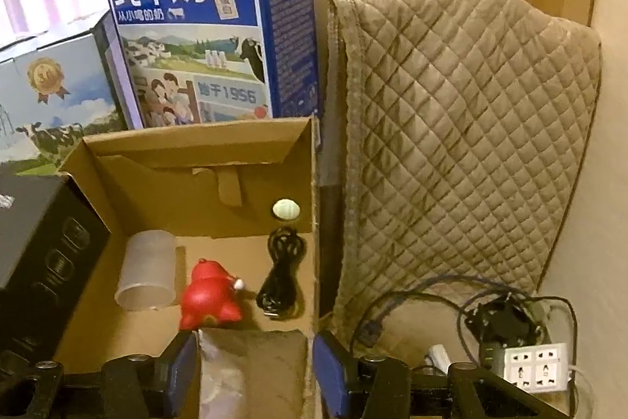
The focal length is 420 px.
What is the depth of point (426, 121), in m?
0.480
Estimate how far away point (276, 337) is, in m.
0.296
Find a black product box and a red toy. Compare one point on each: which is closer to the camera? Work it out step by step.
Black product box: at (23, 241), depth ≈ 15.0 cm
Red toy: at (210, 296), depth ≈ 32.0 cm
Depths: 15.0 < 32.0
Answer: black product box
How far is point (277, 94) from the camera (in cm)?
38.6
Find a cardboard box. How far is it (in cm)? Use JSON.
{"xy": [214, 13], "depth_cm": 35.1}
